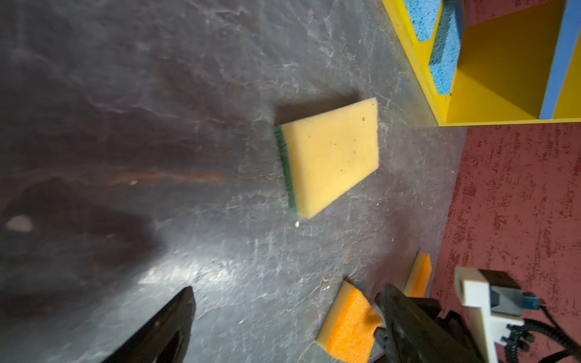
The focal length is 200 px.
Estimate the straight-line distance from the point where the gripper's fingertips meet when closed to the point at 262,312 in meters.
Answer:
0.092

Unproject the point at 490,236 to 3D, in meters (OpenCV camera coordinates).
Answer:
(0.572, 0.148, 0.575)

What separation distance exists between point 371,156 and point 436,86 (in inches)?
9.47

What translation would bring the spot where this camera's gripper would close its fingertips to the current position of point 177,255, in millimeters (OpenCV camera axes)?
(-63, -10, 24)

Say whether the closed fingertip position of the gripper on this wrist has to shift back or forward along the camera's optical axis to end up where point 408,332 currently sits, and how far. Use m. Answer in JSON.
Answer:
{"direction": "back", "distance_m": 0.019}

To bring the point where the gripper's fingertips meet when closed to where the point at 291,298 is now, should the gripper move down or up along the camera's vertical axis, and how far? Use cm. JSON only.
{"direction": "down", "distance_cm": 5.2}

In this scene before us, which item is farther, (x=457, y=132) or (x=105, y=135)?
(x=457, y=132)

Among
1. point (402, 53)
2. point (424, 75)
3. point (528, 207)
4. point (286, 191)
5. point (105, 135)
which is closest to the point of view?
point (105, 135)

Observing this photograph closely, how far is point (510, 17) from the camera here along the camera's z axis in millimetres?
371

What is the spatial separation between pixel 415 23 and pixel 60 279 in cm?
37.3

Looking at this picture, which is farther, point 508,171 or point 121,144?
point 508,171

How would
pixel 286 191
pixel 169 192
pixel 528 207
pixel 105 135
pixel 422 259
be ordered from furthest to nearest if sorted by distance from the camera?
pixel 528 207
pixel 422 259
pixel 286 191
pixel 169 192
pixel 105 135

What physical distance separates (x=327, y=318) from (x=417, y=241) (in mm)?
307

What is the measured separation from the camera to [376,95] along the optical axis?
24.3 cm

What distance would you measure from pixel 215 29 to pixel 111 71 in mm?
57

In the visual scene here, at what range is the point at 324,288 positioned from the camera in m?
0.226

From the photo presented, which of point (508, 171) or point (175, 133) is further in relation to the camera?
point (508, 171)

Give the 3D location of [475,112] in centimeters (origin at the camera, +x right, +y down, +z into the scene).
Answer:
(34.8, -11.7, 37.9)

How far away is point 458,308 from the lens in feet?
1.916

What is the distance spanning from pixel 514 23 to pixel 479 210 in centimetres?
45.3

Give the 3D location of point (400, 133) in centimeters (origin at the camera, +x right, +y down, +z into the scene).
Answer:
(16.8, -6.6, 30.5)

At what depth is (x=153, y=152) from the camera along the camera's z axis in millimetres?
104

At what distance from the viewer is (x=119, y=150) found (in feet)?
0.313

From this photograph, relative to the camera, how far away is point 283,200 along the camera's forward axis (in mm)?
167

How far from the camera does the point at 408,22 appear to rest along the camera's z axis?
245 millimetres

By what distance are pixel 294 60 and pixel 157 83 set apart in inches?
3.84

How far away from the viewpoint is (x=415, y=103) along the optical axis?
327 mm
